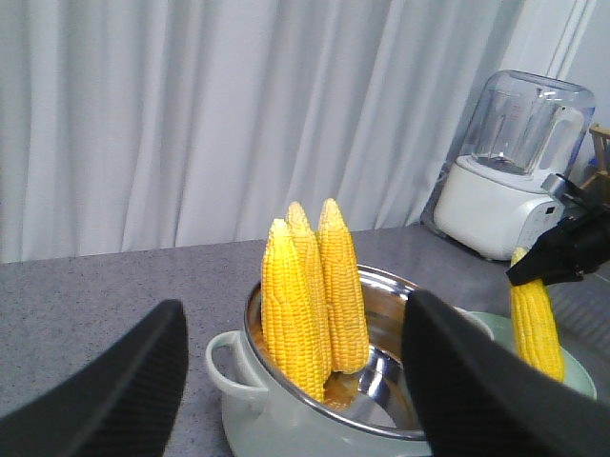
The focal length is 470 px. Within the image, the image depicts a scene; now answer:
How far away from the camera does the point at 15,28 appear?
0.542 m

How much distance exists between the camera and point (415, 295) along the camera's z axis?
0.379 feet

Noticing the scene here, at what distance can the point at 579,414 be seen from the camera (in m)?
0.067

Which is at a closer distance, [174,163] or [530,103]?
[174,163]

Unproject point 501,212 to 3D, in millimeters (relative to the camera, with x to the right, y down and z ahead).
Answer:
(401, 6, 911)

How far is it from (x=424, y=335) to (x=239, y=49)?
2.062 ft

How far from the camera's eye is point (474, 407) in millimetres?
82

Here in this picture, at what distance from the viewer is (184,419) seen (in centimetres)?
47.1

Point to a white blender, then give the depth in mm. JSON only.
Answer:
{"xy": [510, 182], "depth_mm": 901}

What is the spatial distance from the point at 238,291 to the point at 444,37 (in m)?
0.576

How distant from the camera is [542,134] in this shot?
93.0 centimetres

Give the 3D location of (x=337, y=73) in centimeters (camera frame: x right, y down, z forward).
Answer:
(7.4, -22.8, 78.9)

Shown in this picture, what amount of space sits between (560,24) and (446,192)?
440mm

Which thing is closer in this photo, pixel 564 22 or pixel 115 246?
pixel 115 246

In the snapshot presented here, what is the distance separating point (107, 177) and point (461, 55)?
2.183 feet

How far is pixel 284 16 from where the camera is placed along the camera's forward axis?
2.255 ft

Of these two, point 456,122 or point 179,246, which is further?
point 456,122

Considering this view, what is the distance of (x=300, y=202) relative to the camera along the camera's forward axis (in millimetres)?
885
